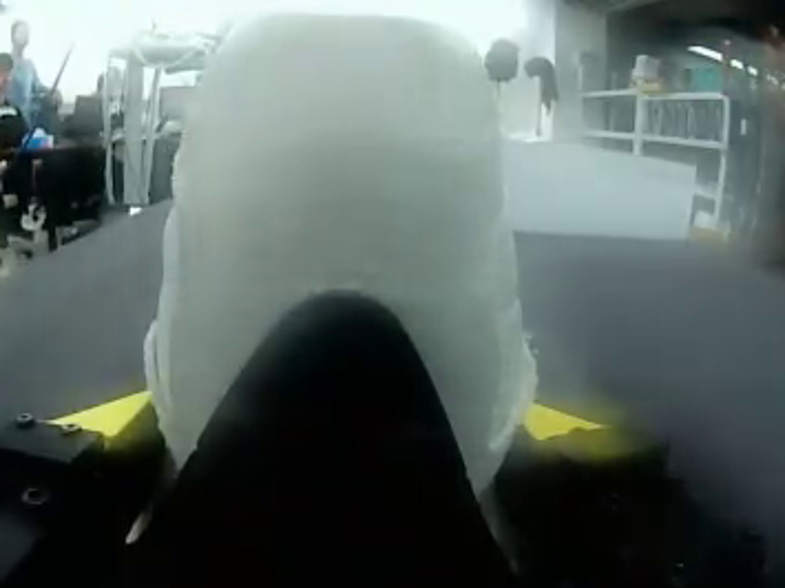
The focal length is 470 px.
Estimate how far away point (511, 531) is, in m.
0.072
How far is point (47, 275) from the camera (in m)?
0.274
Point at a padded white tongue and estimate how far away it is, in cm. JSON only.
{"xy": [339, 151], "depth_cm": 7.5}
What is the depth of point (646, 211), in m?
0.465
